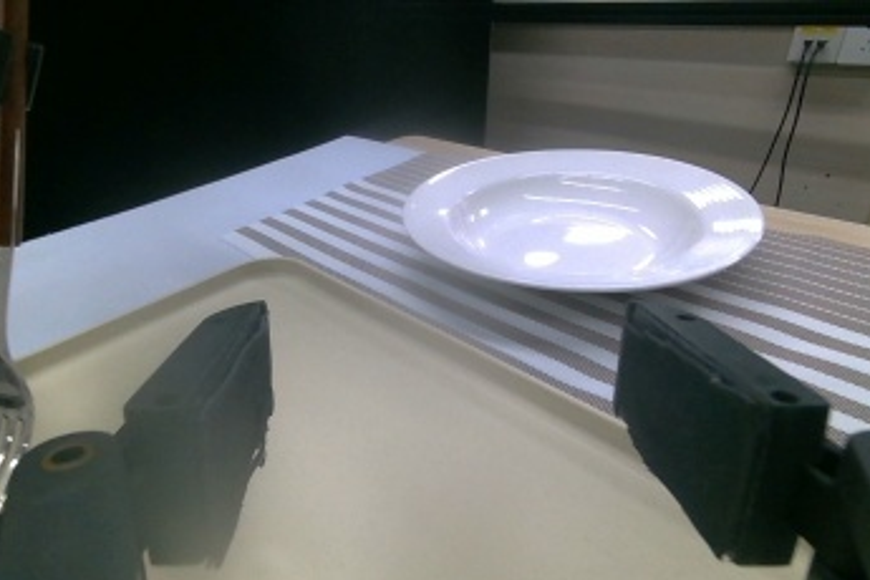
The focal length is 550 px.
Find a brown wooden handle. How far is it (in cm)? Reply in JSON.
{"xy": [3, 150], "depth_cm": 18.9}
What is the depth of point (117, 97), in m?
0.696
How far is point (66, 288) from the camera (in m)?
0.381
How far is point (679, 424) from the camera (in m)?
0.081
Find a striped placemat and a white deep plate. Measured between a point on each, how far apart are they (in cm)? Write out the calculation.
Striped placemat: pixel (820, 301), depth ≈ 29.3 cm
White deep plate: pixel (578, 220), depth ≈ 38.7 cm
Offset across the image ≈ 11.5 cm
Depth offset = 38.7 - 29.3 = 9.4 cm
Straight-line distance = √(offset across the image² + depth offset²) = √(11.5² + 9.4²) = 14.9 cm
